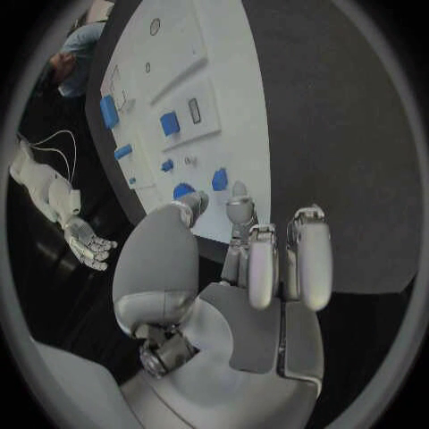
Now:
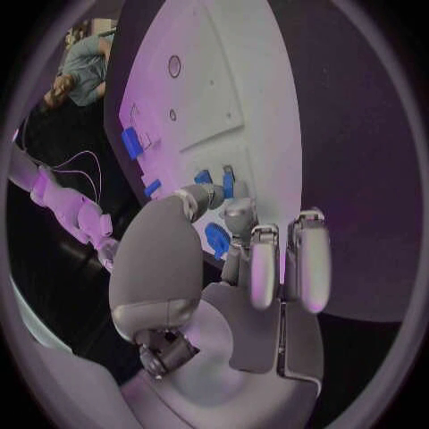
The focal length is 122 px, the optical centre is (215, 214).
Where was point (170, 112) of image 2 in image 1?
[146, 65]
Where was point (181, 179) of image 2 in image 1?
[151, 136]
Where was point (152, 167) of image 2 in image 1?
[124, 133]
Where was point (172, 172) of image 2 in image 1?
[142, 132]
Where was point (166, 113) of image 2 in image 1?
[143, 68]
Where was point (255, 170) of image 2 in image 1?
[218, 100]
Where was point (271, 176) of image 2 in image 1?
[234, 102]
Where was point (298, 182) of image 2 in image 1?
[262, 102]
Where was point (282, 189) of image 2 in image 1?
[247, 113]
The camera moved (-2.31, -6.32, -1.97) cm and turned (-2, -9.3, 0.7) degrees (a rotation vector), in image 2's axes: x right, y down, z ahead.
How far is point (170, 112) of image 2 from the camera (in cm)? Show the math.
In image 1: (146, 65)
Lens distortion: too large to triangulate
Depth ~ 13.4 cm
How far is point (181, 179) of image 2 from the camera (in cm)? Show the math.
In image 1: (151, 136)
Lens distortion: too large to triangulate
Depth ~ 21.0 cm
